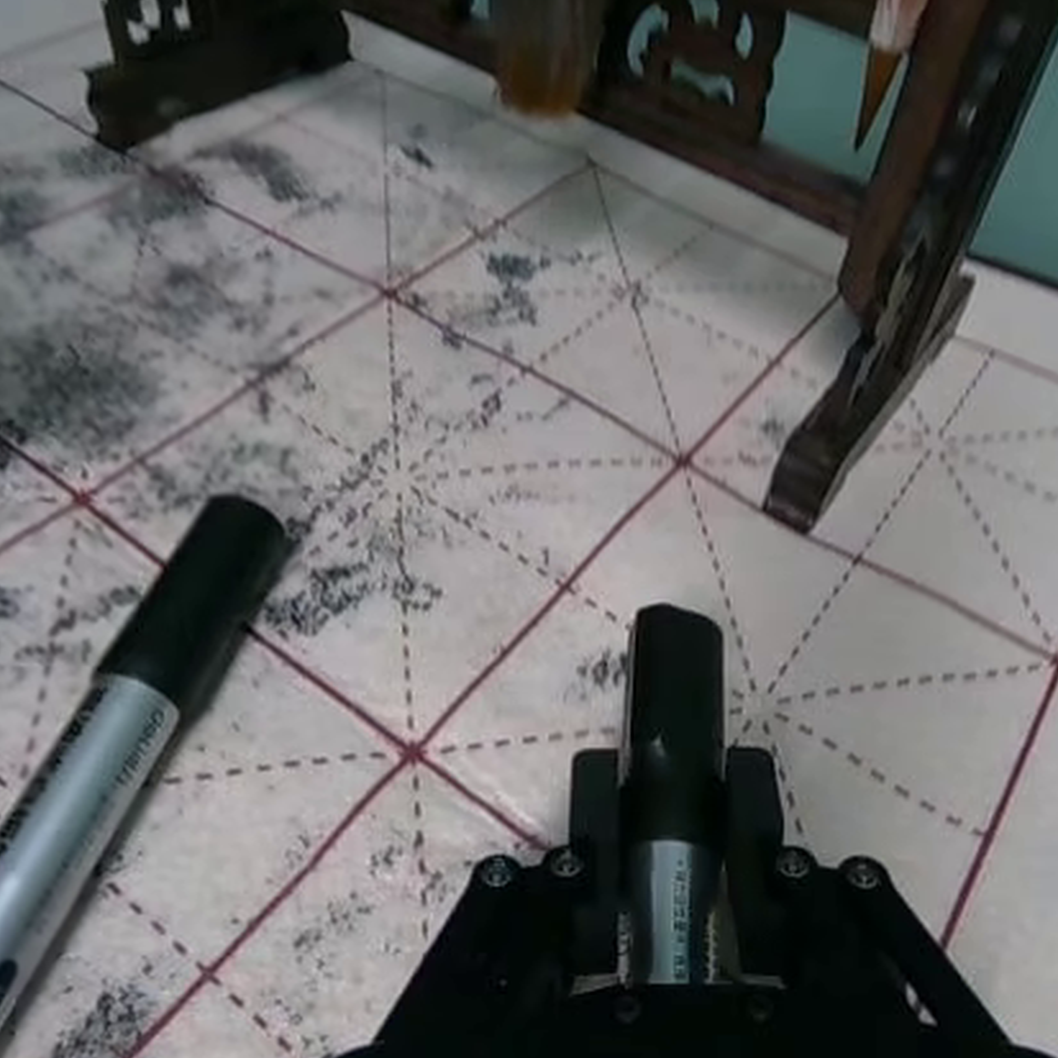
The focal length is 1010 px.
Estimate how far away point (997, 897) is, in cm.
18.2
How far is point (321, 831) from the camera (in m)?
0.182
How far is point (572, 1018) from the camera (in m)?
0.108
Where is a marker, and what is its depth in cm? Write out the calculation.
Location: (70, 795)
Opposite edges: (35, 780), (117, 832)
Size in the image = sqrt((117 - 35)^2 + (832 - 780)^2) = 97 px
Physical size: about 1.6 cm
Distance = focal length * physical size / size in the image = 1010 * 1.6 / 97 = 16.7 cm
